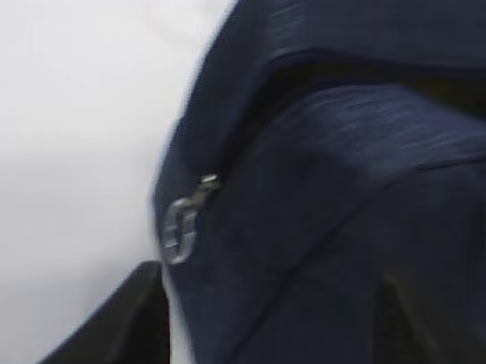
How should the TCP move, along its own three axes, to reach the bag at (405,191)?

right: 4.7cm / down: 2.3cm / forward: 9.1cm

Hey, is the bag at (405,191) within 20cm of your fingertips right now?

yes

